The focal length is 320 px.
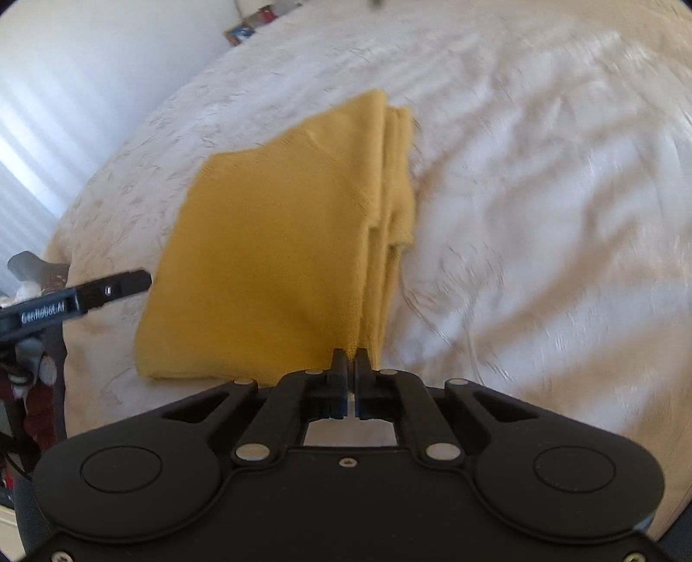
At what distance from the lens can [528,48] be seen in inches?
9.94

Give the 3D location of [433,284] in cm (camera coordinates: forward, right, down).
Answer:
(15.6, 4.2, 0.0)

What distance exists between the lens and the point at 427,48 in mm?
328

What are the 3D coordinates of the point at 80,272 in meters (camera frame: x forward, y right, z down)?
(0.407, -0.469, -0.022)

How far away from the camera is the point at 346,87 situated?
0.328 metres

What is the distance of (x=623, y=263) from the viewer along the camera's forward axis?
0.116m

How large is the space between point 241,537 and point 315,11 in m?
1.264

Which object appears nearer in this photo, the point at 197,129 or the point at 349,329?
the point at 349,329

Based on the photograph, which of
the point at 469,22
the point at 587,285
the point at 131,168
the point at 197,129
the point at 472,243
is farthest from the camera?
the point at 131,168

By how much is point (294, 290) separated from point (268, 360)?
1.51 inches

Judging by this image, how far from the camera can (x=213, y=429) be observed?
62 millimetres

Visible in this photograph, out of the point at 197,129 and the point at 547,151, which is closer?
the point at 547,151

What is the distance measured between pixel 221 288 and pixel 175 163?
37.6 centimetres

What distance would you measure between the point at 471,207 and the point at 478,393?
123 millimetres

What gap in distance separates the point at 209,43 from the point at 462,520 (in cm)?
193.1

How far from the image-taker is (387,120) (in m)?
0.212

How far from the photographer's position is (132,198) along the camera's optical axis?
17.71 inches

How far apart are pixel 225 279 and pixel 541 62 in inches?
14.32

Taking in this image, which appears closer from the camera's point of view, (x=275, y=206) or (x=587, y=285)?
(x=587, y=285)

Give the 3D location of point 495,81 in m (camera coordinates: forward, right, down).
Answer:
(0.236, 0.138, -0.194)

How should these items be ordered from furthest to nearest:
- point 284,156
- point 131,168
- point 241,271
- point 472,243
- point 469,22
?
point 131,168 > point 469,22 > point 284,156 > point 241,271 > point 472,243

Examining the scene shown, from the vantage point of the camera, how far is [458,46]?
30.6 centimetres

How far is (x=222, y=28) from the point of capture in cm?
122.2
